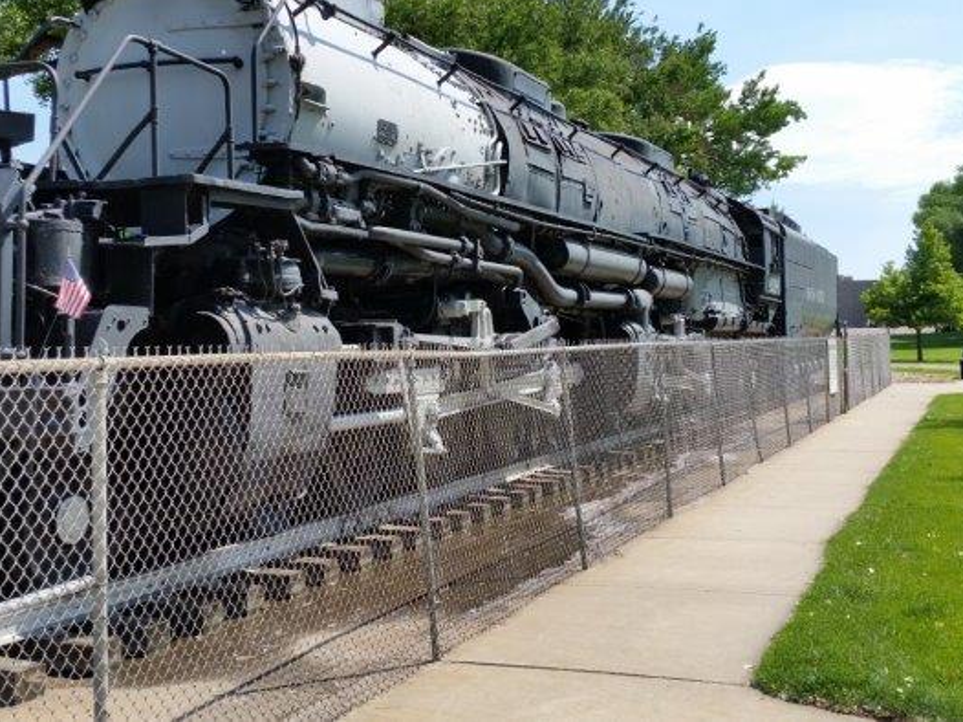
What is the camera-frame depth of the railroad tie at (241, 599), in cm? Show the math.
Edge pixels: (218, 603), (262, 588)
True size parallel to the image plane ≈ 24.2 cm
Size in the image = sqrt((262 - 218)^2 + (603 - 588)^2) = 46 px
Focal length ≈ 1170 px
Depth = focal length * true size / size in the image = 1170 * 24.2 / 46 = 615.5 cm
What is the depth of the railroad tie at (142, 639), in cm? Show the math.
Edge pixels: (112, 629), (170, 629)
True size parallel to the image plane ≈ 26.6 cm
Size in the image = 170 - 112 = 58 px
Depth = focal length * true size / size in the image = 1170 * 26.6 / 58 = 536.6 cm
